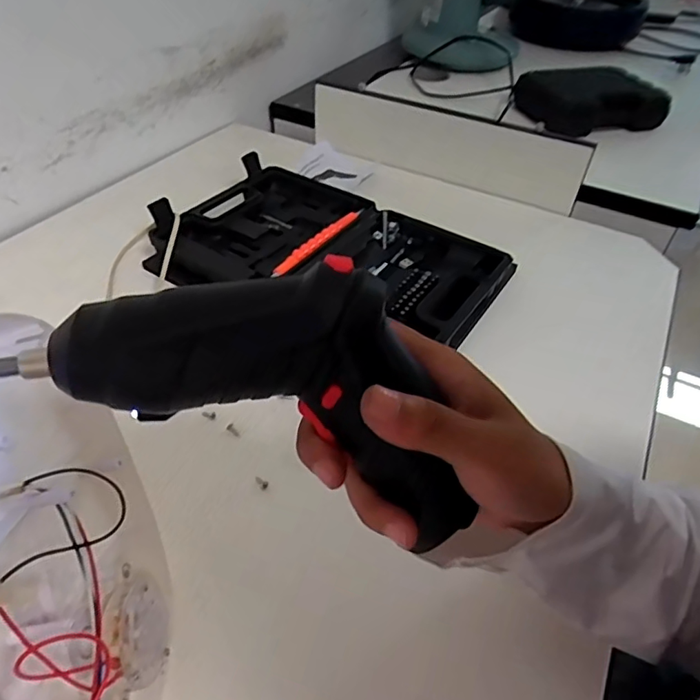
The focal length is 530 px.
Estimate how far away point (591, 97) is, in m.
0.923
